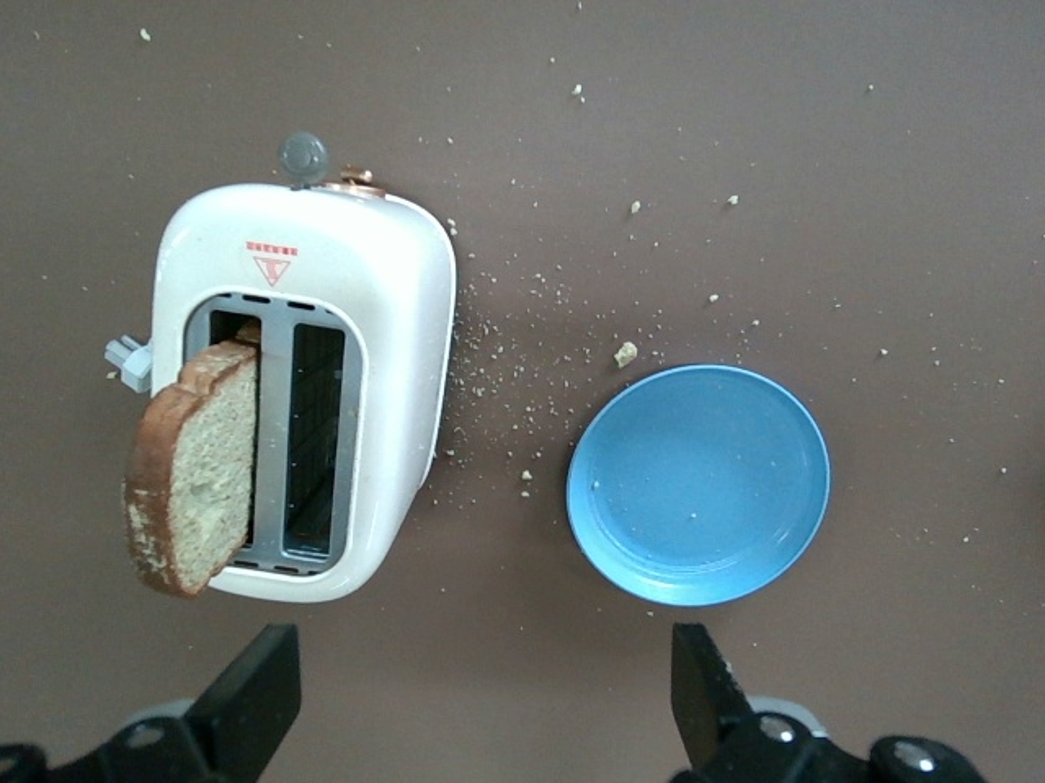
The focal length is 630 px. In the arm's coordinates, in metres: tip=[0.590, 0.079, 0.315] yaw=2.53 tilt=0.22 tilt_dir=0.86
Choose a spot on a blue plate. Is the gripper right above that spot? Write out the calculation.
Blue plate: at (698, 485)
Where the gripper would land: (522, 352)
Gap right in the image ≈ 0.135 m
Gap up in the image ≈ -0.107 m
Image right, in the arm's axes = (cos(yaw), sin(yaw)) = (cos(2.53), sin(2.53)) = (-0.819, 0.574)
Image up, in the arm's axes = (-sin(yaw), cos(yaw)) = (-0.574, -0.819)
Move = gap right × image right + gap up × image up = 0.135 × (-0.819, 0.574) + (-0.107) × (-0.574, -0.819) = (-0.049, 0.165) m
New position = tip + move = (0.590, 0.079) + (-0.049, 0.165) = (0.541, 0.244) m
Length of the move = √((-0.049)² + 0.165²) = 0.172 m
Lined up (within 0.02 m)? 0.172 ≥ 0.02, so no
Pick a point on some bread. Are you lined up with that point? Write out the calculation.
Bread: at (190, 473)
Where the gripper would land: (522, 352)
Gap right in the image ≈ -0.134 m
Gap up in the image ≈ 0.001 m
Image right, in the arm's axes = (cos(yaw), sin(yaw)) = (cos(2.53), sin(2.53)) = (-0.819, 0.574)
Image up, in the arm's axes = (-sin(yaw), cos(yaw)) = (-0.574, -0.819)
Move = gap right × image right + gap up × image up = -0.134 × (-0.819, 0.574) + 0.001 × (-0.574, -0.819) = (0.109, -0.078) m
New position = tip + move = (0.590, 0.079) + (0.109, -0.078) = (0.699, 0.001) m
Length of the move = √(0.109² + (-0.078)²) = 0.134 m
Lined up (within 0.02 m)? 0.134 ≥ 0.02, so no
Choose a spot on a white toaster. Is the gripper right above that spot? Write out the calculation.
White toaster: at (338, 265)
Where the gripper would land: (522, 352)
Gap right in the image ≈ -0.079 m
Gap up in the image ≈ 0.081 m
Image right, in the arm's axes = (cos(yaw), sin(yaw)) = (cos(2.53), sin(2.53)) = (-0.819, 0.574)
Image up, in the arm's axes = (-sin(yaw), cos(yaw)) = (-0.574, -0.819)
Move = gap right × image right + gap up × image up = -0.079 × (-0.819, 0.574) + 0.081 × (-0.574, -0.819) = (0.018, -0.112) m
New position = tip + move = (0.590, 0.079) + (0.018, -0.112) = (0.608, -0.033) m
Length of the move = √(0.018² + (-0.112)²) = 0.113 m
Lined up (within 0.02 m)? 0.113 ≥ 0.02, so no
